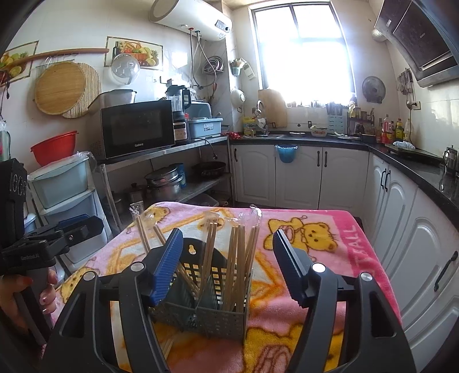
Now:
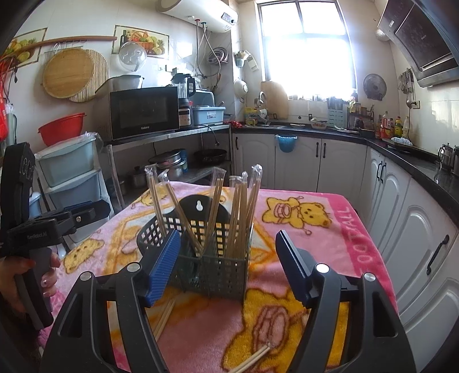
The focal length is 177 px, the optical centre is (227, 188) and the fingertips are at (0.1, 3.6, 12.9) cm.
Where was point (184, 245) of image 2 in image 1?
[179, 286]
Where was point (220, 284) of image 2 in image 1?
[218, 326]
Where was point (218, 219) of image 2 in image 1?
[213, 263]
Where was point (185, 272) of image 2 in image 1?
[181, 315]
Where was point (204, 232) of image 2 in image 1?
[199, 275]
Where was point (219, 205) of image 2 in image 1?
[214, 249]
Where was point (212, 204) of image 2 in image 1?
[205, 249]
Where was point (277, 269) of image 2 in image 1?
[279, 305]
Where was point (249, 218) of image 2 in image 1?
[248, 263]
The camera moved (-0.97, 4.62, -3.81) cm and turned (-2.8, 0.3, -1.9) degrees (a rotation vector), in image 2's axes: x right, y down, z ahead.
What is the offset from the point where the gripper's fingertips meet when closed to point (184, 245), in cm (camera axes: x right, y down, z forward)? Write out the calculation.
In image 1: (179, 286)
Lens distortion: too large to triangulate
Depth by eye: about 27.3 cm
Right of the camera: about -7.1 cm
Down from the camera: about 9.2 cm
Offset = (right, down, depth) - fingertips = (-7.1, 9.2, 27.3) - (0.1, 3.6, 12.9) = (-7.2, 5.6, 14.4) cm
Between the fingers? no
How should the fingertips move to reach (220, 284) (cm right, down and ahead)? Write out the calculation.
In image 1: (218, 326)
Lens distortion: too large to triangulate
Depth by eye: about 24.3 cm
Right of the camera: about -1.1 cm
Down from the camera: about 14.7 cm
Offset = (right, down, depth) - fingertips = (-1.1, 14.7, 24.3) - (0.1, 3.6, 12.9) = (-1.2, 11.1, 11.4) cm
Between the fingers? no
